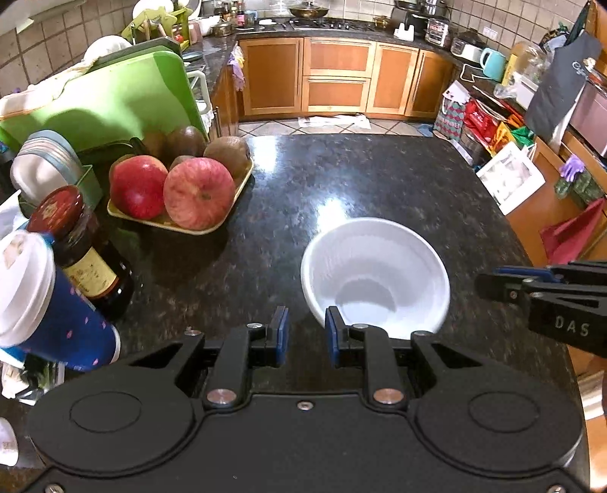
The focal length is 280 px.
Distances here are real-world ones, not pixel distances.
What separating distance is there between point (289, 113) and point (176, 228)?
7.649ft

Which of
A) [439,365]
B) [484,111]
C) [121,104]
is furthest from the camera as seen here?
[484,111]

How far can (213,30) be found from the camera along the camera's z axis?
1.585 meters

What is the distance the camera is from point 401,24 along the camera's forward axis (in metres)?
1.774

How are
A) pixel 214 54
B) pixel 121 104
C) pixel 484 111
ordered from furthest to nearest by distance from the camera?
pixel 484 111
pixel 214 54
pixel 121 104

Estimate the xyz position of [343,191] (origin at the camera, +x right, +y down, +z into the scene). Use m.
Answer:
(0.049, -0.075, 0.371)

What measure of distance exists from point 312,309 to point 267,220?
157mm

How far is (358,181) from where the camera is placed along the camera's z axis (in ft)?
1.264

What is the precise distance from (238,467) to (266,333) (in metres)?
0.072

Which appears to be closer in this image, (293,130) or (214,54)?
(214,54)

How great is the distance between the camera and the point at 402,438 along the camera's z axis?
0.045m

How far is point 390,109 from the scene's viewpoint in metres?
2.379

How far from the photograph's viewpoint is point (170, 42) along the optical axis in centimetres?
33.5

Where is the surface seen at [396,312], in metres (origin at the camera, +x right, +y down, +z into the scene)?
(0.087, 0.063, 0.264)

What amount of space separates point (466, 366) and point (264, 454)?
66 millimetres

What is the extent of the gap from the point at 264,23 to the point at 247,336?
2.614 metres

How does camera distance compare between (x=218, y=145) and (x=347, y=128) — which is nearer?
(x=218, y=145)

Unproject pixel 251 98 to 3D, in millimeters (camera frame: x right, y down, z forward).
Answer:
(-470, -1267, 2129)

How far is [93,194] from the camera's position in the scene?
32.8cm

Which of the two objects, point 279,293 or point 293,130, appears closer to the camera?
point 279,293

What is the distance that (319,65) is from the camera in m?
1.965

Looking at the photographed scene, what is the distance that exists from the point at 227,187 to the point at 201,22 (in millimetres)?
2149

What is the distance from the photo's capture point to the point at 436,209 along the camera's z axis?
1.187 feet
